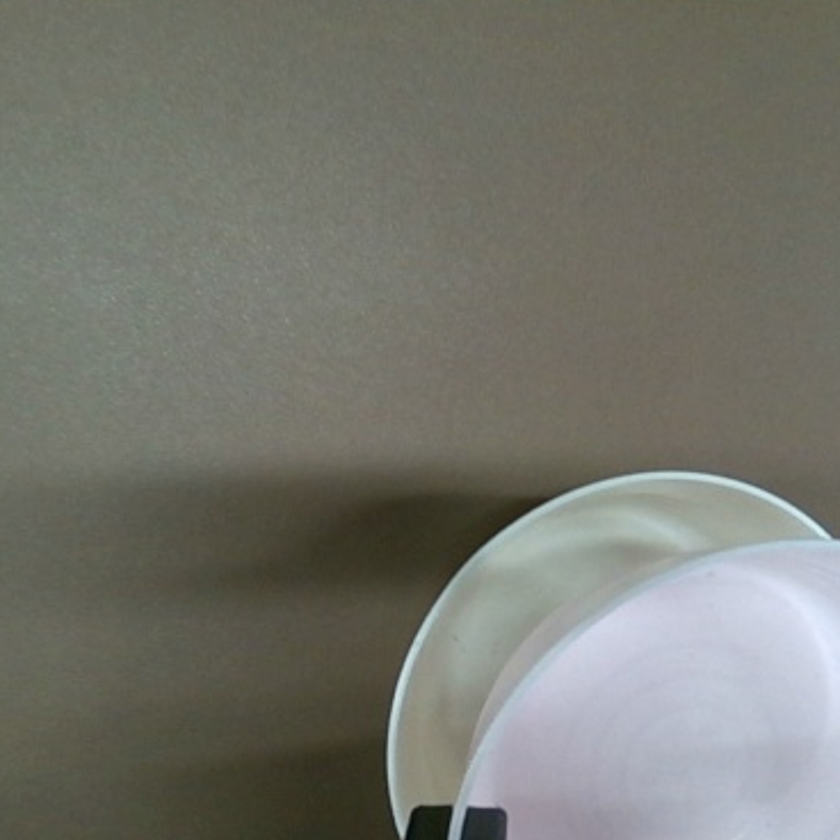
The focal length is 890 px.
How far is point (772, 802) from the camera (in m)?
0.202
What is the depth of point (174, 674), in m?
0.218
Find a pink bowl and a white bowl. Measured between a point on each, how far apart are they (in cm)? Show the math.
Pink bowl: at (802, 768), depth ≈ 20.1 cm
White bowl: at (471, 640), depth ≈ 22.2 cm
Offset across the image ≈ 8.1 cm
Depth offset = 22.2 − 20.1 = 2.1 cm
Total distance = √(offset across the image² + depth offset²) = √(8.1² + 2.1²) = 8.4 cm
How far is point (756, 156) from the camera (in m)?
0.233
